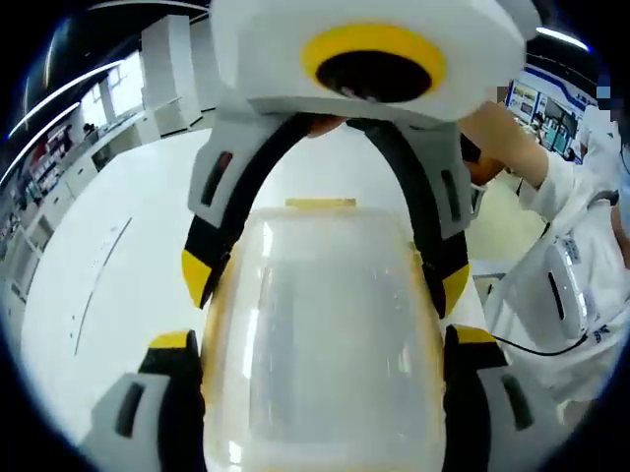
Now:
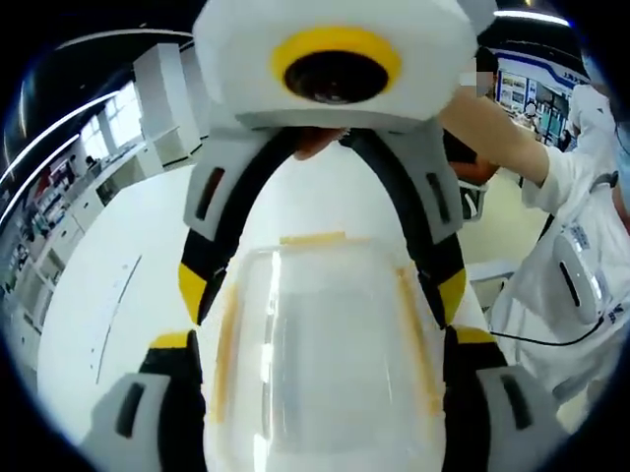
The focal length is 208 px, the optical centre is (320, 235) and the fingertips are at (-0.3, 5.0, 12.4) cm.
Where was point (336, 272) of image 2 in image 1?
[343, 241]
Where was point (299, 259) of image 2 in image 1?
[306, 224]
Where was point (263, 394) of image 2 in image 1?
[254, 374]
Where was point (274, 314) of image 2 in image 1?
[274, 282]
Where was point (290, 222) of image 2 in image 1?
[296, 188]
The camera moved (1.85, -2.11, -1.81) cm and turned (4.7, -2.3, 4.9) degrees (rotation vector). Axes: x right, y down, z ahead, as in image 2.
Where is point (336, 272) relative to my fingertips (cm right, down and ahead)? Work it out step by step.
In image 1: (343, 241)
Lens distortion: small
Corrected for the turn = (343, 241) rotated by (-4.7, 2.3, -4.9) degrees = (353, 256)
Parallax in x = 353 − 336 = 17 px
Pixels from centre = 353 − 320 = 33 px
Depth = (focal length × move right − pixels from centre × move ahead) / parallax = (208 × 1.85 − 33 × (-1.81)) / 17 = (384.8 − (-59.73)) / 17 = 444.53 / 17 = 26.1 cm
Right of the camera = (x − centre x) × depth / focal length = (336 − 320) × 26.1 / 208 = 2.0 cm
Down from the camera = (y − centre y) × depth / focal length = (272 − 235) × 26.1 / 208 = 4.6 cm
From the fingertips = (right, down, depth) − fingertips = (2.0, 4.6, 26.1) − (-0.3, 5.0, 12.4) = (2.3, -0.4, 13.7) cm
Is that point where the fingertips would close? no
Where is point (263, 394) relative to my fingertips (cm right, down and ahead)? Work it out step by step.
In image 1: (254, 374)
Lens distortion: too large to triangulate
Depth by eye ≈ 15.1 cm
Right of the camera ≈ -5.5 cm
Down from the camera ≈ 15.4 cm
From the fingertips = (right, down, depth) − fingertips = (-5.5, 15.4, 15.1) − (-0.3, 5.0, 12.4) = (-5.2, 10.4, 2.7) cm
Is that point where the fingertips would close? no
